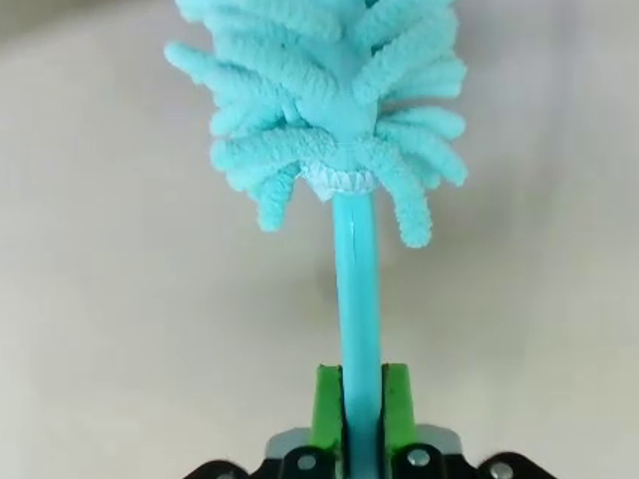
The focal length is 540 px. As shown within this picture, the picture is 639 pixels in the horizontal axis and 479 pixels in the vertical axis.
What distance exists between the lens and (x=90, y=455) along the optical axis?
0.963 feet

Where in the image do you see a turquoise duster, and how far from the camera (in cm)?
[319, 63], 11.6 cm

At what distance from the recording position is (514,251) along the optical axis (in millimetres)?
218

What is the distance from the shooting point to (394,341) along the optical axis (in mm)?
238

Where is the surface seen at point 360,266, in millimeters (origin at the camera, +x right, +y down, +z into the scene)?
(9, 6, 123)

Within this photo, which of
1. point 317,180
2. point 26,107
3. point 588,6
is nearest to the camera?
point 317,180

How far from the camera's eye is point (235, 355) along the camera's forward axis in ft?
0.830

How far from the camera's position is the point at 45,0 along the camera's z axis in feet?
0.708

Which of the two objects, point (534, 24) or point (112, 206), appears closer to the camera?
point (534, 24)

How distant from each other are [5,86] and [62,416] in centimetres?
19.1

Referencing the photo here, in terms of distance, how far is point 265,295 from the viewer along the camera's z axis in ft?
0.791

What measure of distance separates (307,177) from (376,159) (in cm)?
1.7

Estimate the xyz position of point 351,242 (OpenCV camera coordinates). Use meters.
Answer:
(0.007, 0.001, 0.123)

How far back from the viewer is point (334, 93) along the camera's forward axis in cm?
11.6

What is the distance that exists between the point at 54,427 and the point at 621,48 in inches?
14.15

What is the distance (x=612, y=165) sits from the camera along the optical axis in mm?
200

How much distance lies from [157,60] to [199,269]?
95mm

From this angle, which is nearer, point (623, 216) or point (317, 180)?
point (317, 180)
